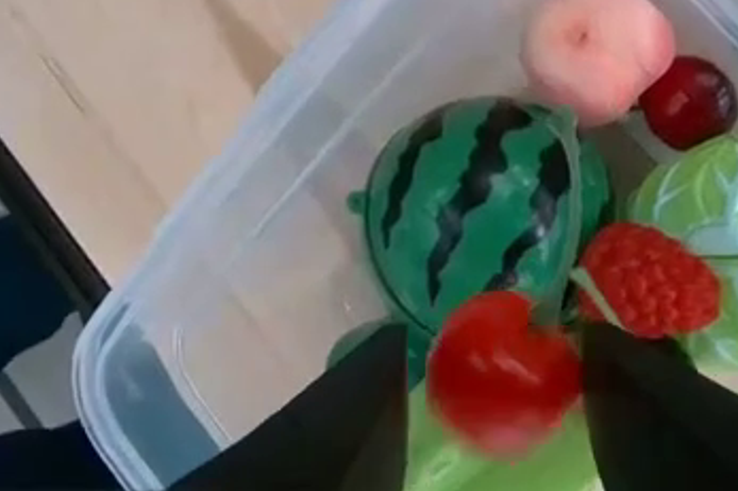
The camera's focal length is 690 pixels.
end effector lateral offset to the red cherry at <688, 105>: Right: 46 mm
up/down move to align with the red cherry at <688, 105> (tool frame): Up: 28 mm
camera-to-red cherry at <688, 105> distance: 157 mm
